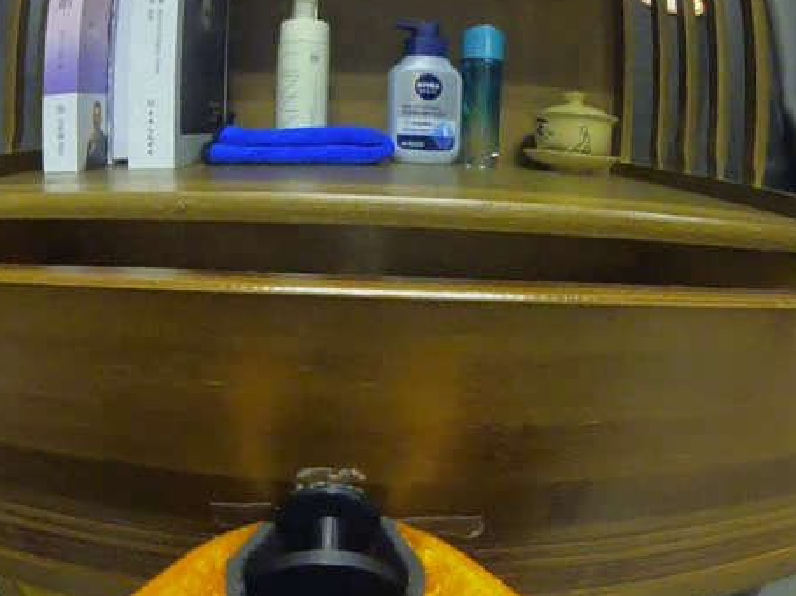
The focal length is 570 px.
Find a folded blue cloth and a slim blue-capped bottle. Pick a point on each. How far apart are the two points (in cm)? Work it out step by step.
Folded blue cloth: at (300, 144), depth ~ 39.7 cm
Slim blue-capped bottle: at (485, 95), depth ~ 43.4 cm
Gap across the image ~ 16.3 cm
Depth gap = 43.4 - 39.7 = 3.7 cm
Distance = sqrt(gap across the image**2 + depth gap**2) = sqrt(16.3**2 + 3.7**2) = 16.7 cm
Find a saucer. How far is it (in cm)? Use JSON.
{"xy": [571, 159], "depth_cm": 44.6}
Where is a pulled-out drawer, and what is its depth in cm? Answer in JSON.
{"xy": [354, 388], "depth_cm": 13.7}
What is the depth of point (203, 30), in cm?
39.9
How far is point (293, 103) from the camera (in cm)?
44.6
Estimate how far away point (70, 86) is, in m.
0.342
